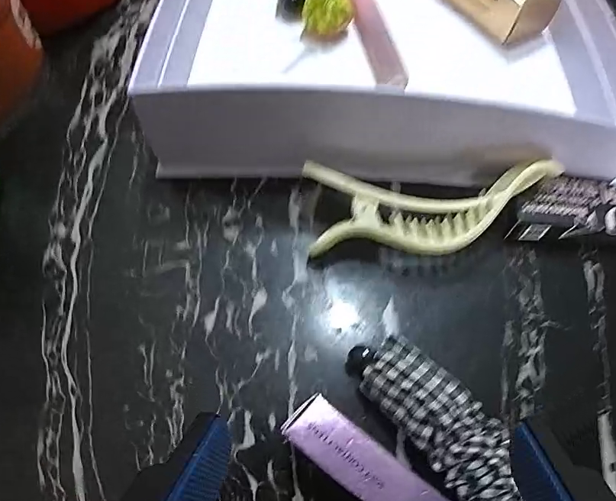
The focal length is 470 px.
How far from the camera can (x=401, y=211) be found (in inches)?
7.27

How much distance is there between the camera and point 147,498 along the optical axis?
0.254 feet

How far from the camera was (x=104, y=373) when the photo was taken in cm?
17.7

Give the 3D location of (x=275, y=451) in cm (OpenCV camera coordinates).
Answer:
(-1.4, 7.6, 16.6)

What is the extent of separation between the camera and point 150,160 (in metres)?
0.215

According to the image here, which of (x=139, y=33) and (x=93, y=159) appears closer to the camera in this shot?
(x=93, y=159)

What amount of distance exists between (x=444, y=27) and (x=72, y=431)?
28.2 cm

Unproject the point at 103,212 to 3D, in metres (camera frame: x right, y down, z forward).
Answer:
(-0.096, -0.019, 0.205)

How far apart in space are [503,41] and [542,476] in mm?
241

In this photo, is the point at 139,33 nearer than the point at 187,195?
No

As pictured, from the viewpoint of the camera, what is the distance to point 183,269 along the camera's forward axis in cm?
19.4

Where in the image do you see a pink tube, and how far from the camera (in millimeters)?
(367,15), 236 millimeters

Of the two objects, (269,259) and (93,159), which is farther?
(93,159)

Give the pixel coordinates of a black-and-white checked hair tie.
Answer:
[443,428]

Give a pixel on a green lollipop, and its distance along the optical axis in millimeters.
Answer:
(325, 11), 221 millimeters

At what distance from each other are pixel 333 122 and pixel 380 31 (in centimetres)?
9.3

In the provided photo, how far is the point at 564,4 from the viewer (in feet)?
0.756

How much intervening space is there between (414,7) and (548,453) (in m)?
0.257

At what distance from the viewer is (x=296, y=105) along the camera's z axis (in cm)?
16.7

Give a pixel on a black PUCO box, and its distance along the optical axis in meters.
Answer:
(611, 221), 0.183 meters

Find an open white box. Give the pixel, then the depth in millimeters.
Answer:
(367, 137), 182 millimeters

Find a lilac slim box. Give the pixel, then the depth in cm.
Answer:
(406, 497), 11.5 cm

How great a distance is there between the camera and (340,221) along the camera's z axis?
7.96 inches
